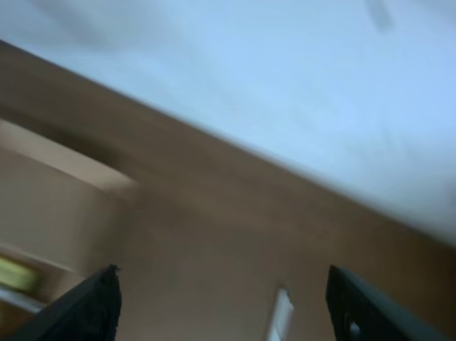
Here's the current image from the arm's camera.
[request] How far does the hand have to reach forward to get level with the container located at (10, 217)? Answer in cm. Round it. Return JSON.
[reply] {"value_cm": 22}
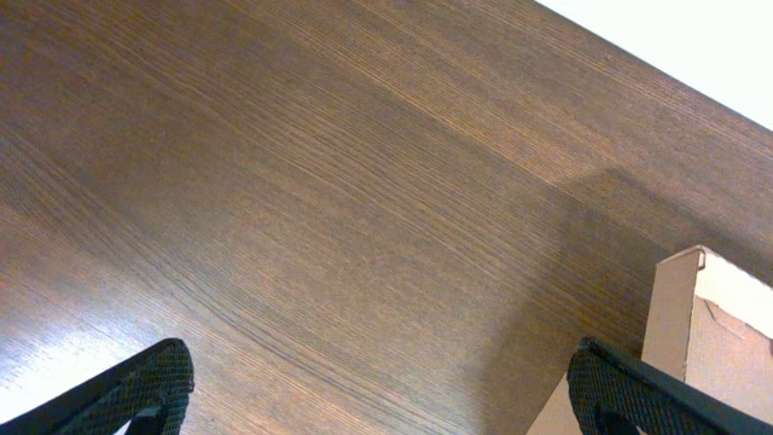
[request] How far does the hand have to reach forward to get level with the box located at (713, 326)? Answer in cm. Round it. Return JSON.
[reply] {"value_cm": 18}
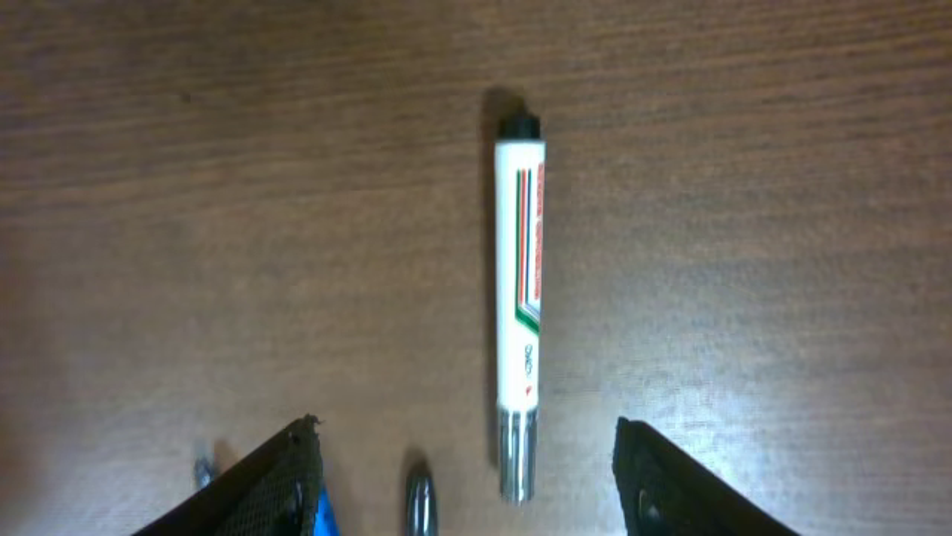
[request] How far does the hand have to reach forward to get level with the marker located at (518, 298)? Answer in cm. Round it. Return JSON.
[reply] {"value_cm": 7}
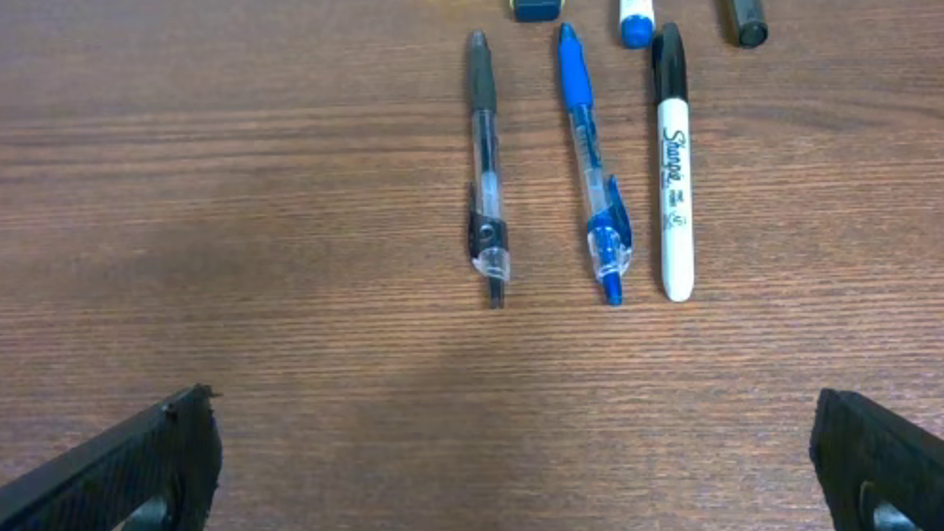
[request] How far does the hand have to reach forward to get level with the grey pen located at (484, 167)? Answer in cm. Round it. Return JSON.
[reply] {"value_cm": 16}
